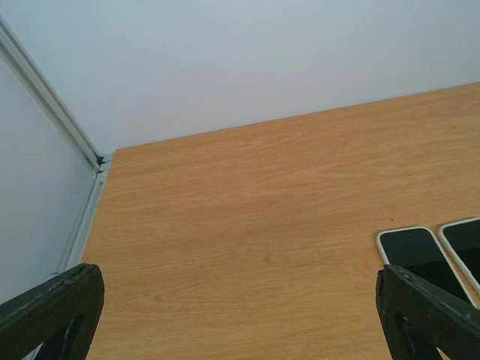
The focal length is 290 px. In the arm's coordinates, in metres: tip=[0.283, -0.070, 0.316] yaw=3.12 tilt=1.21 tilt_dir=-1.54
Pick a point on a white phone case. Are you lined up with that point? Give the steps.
White phone case: at (442, 236)
Going straight down, the gripper lands: below the picture
Offset right in the picture ≈ 0.235 m
Offset up in the picture ≈ 0.178 m
Picture right, in the arm's axes = (cos(yaw), sin(yaw)) = (cos(3.12), sin(3.12)) = (-1.000, 0.022)
Picture up, in the arm's axes = (-sin(yaw), cos(yaw)) = (-0.022, -1.000)
Move = offset right * picture right + offset up * picture up = 0.235 * (-1.000, 0.022) + 0.178 * (-0.022, -1.000) = (-0.239, -0.173) m
Target = tip + move = (0.283, -0.070) + (-0.239, -0.173) = (0.044, -0.243) m
Length of the move = sqrt((-0.239)^2 + (-0.173)^2) = 0.295 m
Lined up (within 0.02 m)? 0.295 >= 0.02, so no
